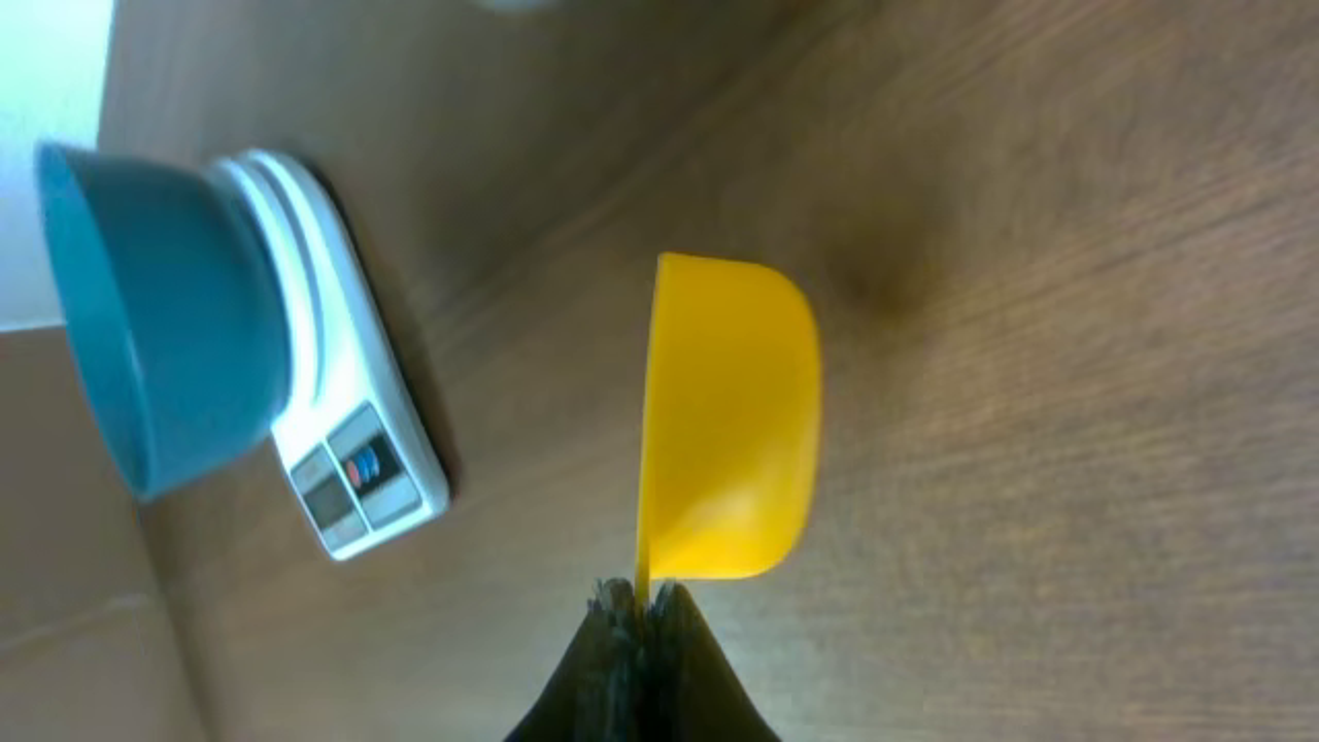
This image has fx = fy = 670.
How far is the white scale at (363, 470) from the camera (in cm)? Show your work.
Real size ≈ 20.7 cm
Edges: (238, 158), (391, 539)
Size in the image = √((391 − 238)² + (539 − 158)²) = 411 px
Distance = focal length × real size ÷ size in the image = 670 × 20.7 ÷ 411 = 33.7 cm
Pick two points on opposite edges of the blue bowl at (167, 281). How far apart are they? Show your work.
Real size ≈ 14.0 cm
Edges: (137, 160), (211, 468)
Size in the image = √((211 − 137)² + (468 − 160)²) = 317 px
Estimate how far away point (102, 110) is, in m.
0.625
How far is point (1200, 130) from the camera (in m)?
0.119
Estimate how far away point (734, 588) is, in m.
0.214
